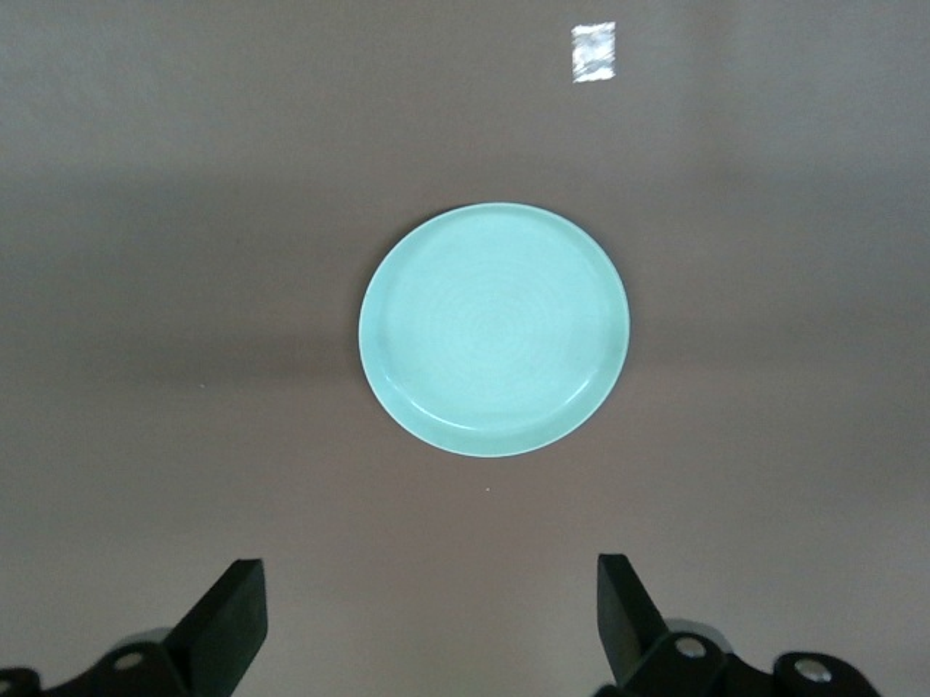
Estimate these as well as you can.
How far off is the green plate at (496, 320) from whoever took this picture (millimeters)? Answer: 397 millimeters
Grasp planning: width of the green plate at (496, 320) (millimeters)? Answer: 187 millimeters
